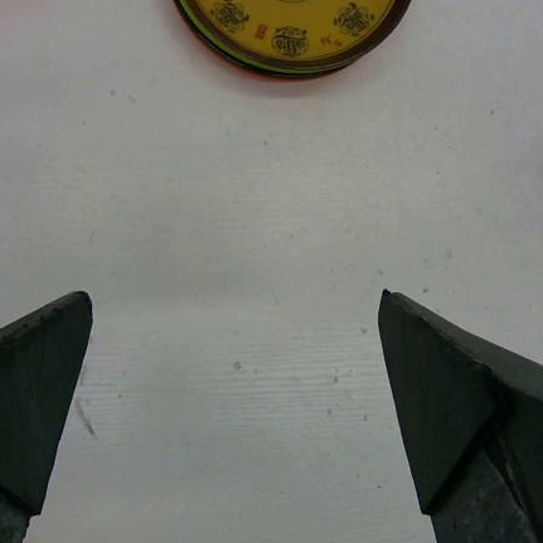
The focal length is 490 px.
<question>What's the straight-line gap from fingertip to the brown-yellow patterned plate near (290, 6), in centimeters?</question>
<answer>23.4 cm</answer>
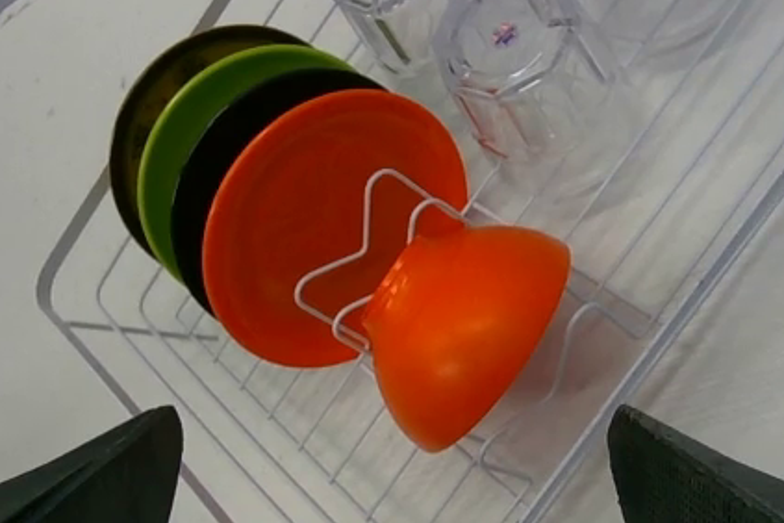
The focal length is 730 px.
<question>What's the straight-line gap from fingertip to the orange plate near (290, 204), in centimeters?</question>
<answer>22.1 cm</answer>
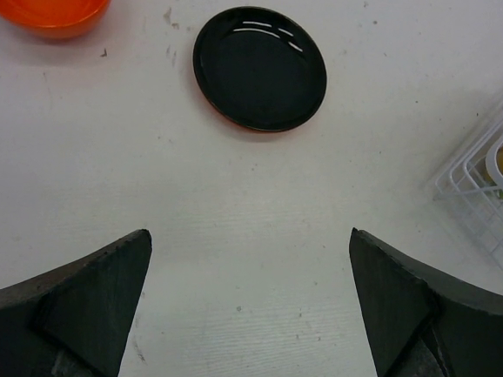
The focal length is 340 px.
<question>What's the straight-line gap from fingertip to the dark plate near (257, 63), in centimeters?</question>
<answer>28.6 cm</answer>
